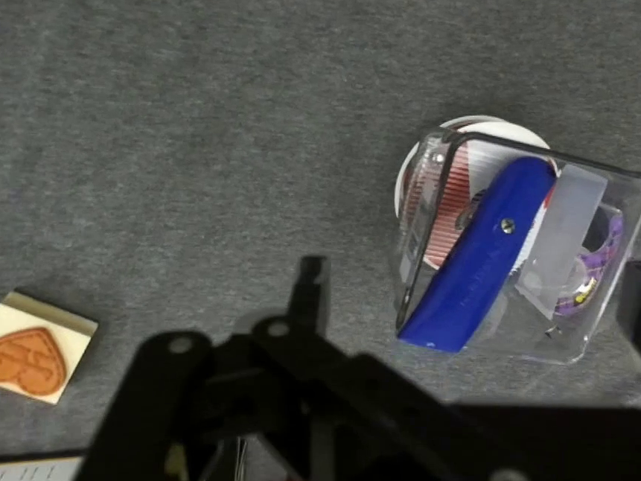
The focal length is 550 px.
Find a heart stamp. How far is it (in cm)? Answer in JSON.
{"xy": [30, 356], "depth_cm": 30.9}
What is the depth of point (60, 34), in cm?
27.8
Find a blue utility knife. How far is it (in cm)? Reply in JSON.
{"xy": [479, 256], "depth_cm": 26.6}
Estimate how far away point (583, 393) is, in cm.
42.5
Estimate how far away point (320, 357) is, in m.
0.102
